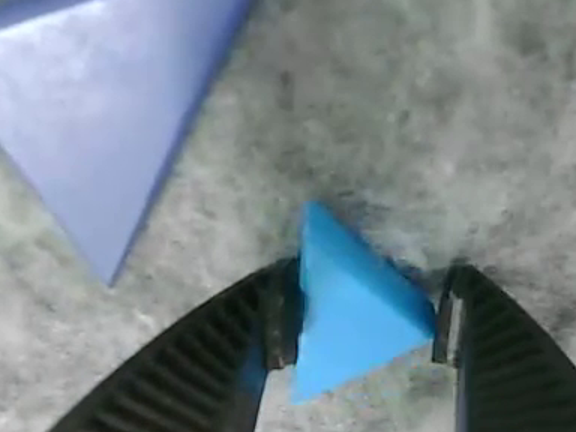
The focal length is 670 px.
In camera coordinates, the point at (462, 99) has a depth of 9.6 cm.
The estimated depth of the point at (186, 35) from the camera is 8.7 cm.
The depth of the point at (117, 218) is 10.7 cm.
The camera's distance to the point at (149, 18) comes out to 8.6 cm.
The camera's distance to the point at (195, 392) comes out to 9.6 cm.
The point at (563, 162) appears at a camera distance of 10.1 cm.
The camera is separated from the point at (351, 164) by 10.5 cm.
